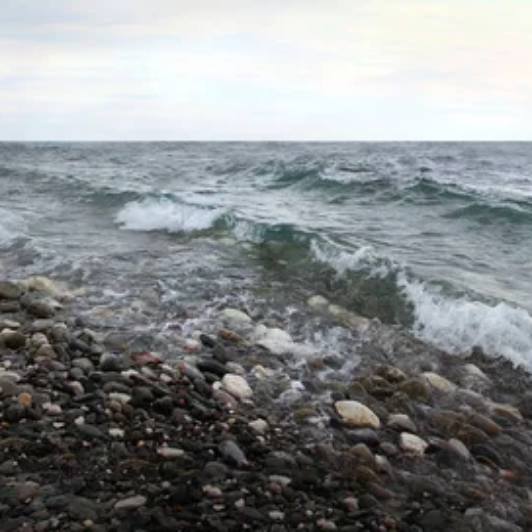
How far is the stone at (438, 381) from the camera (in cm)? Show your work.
Endpoints: (422, 372), (454, 391)
Actual span ≈ 29.4 cm
Apparent span = √((454 - 422)² + (391 - 372)²) = 37 px
Focal length ≈ 580 px
Distance = focal length × actual span / apparent span = 580 × 29.4 / 37 = 460.9 cm
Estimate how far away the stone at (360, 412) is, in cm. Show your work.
Endpoints: (335, 413), (379, 416)
Actual span ≈ 29.4 cm
Apparent span = √((379 - 335)² + (416 - 413)²) = 44 px
Distance = focal length × actual span / apparent span = 580 × 29.4 / 44 = 387.5 cm
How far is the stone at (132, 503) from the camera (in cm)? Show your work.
Endpoints: (114, 506), (147, 499)
Actual span ≈ 16.8 cm
Apparent span = √((147 - 114)² + (506 - 499)²) = 34 px
Distance = focal length × actual span / apparent span = 580 × 16.8 / 34 = 286.6 cm
